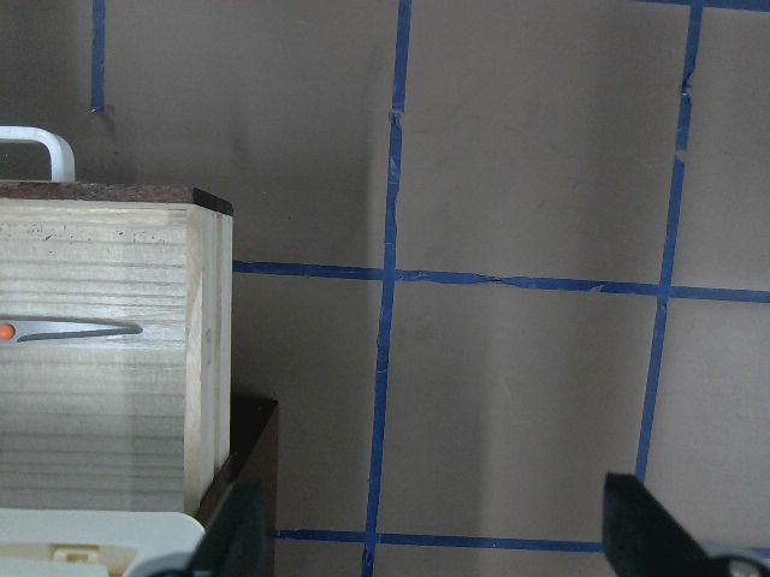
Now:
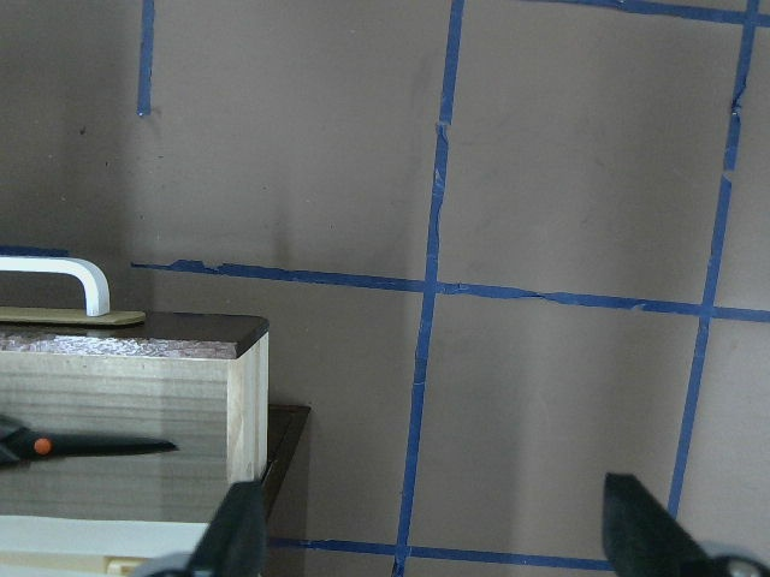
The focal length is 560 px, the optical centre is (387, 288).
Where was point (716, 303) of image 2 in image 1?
[673, 283]
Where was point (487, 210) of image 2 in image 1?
[443, 197]
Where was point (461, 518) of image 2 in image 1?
[429, 504]
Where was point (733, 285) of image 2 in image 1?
[689, 264]
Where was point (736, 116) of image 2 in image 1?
[687, 96]
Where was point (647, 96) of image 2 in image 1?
[598, 79]
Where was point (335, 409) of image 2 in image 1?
[299, 399]
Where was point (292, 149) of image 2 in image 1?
[247, 142]
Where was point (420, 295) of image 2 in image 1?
[379, 283]
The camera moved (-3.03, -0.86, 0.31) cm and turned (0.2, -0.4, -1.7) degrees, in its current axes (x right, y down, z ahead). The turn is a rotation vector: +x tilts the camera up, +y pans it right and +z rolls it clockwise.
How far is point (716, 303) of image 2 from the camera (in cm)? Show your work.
Same point in image 1: (673, 283)
Lens distortion: small
Without the rotation = (673, 283) rotated by (-0.2, 0.4, 1.7) degrees = (678, 294)
Disparity in x = 678 - 716 = -38 px
Pixels from centre = 678 - 387 = 291 px
Depth = (focal length * move right - pixels from centre * move ahead) / disparity = (560 * (-3.03) - 291 * 0.31) / (-38) = (-1696.8 - 90.21) / (-38) = -1787.01 / (-38) = 47.0 cm
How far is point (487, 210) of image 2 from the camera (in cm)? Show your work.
Same point in image 1: (443, 197)
Lens distortion: small
Without the rotation = (443, 197) rotated by (-0.2, 0.4, 1.7) degrees = (450, 201)
Disparity in x = 450 - 487 = -37 px
Pixels from centre = 450 - 387 = 63 px
Depth = (focal length * move right - pixels from centre * move ahead) / disparity = (560 * (-3.03) - 63 * 0.31) / (-37) = (-1696.8 - 19.53) / (-37) = -1716.33 / (-37) = 46.4 cm
